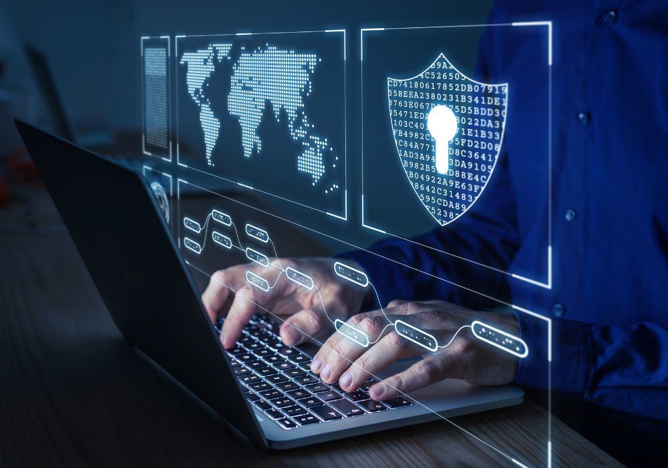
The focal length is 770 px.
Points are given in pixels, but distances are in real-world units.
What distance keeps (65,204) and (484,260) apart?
0.51m

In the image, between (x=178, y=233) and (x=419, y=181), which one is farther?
(x=178, y=233)

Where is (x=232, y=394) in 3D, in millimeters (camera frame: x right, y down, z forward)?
(-86, 136, 657)

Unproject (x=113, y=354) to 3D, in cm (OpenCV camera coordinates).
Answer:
(-26, 14, 93)

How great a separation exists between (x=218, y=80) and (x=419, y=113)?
42cm

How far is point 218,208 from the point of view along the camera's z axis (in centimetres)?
102

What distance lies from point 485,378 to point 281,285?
1.04 ft

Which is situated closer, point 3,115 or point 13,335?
point 13,335

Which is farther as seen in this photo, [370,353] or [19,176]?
[19,176]

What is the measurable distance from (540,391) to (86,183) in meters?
0.47

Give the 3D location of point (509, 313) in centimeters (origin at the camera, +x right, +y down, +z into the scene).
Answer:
(14, 6, 60)

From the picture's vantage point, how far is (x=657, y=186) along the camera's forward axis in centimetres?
81

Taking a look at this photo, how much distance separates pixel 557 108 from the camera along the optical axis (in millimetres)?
545

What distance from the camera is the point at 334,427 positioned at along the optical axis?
26.8 inches

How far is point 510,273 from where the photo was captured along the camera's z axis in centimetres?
59

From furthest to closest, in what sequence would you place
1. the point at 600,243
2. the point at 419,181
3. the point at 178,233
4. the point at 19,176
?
the point at 19,176 → the point at 178,233 → the point at 600,243 → the point at 419,181

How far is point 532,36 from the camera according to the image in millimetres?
538

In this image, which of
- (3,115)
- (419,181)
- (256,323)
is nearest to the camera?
(419,181)

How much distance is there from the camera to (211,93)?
40.1 inches

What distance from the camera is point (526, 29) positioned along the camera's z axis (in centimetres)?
55

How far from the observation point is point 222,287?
1.02 m

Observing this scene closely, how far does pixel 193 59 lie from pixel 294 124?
0.29 m

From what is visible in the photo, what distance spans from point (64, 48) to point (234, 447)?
331cm
